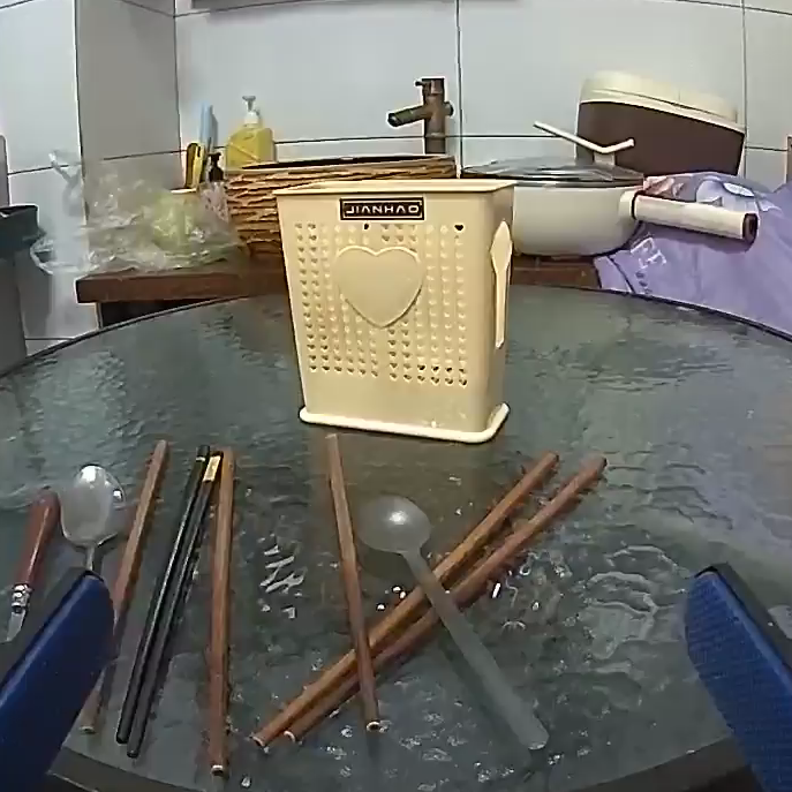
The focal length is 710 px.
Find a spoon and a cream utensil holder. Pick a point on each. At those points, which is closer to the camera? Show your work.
Spoon: pixel (391, 523), depth ≈ 33.0 cm
Cream utensil holder: pixel (397, 268), depth ≈ 41.9 cm
Comparison: 33.0 < 41.9
Answer: spoon
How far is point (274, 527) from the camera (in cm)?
35.3
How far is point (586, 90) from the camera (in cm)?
118.3
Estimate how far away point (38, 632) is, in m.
0.084
